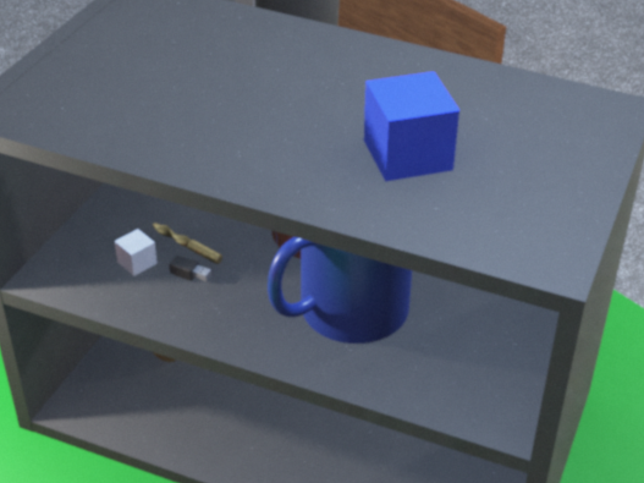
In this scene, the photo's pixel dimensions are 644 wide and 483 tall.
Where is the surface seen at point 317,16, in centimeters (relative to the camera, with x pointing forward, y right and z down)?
(100.5, -0.4, -20.0)

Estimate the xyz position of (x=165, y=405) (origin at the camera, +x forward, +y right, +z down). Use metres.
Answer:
(0.995, -0.136, 0.142)

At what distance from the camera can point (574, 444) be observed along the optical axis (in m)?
0.98

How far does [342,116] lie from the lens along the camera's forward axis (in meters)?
0.80

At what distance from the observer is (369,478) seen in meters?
0.94

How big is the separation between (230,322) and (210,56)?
200mm

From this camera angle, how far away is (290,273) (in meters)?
0.90

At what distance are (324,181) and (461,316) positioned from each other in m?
0.19

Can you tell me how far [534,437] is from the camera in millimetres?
773

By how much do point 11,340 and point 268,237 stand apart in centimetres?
21.9

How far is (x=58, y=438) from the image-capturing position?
0.98 metres

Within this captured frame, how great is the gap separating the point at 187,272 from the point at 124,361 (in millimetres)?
187

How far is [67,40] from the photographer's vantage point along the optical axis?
2.860 ft

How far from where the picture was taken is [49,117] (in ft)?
2.60
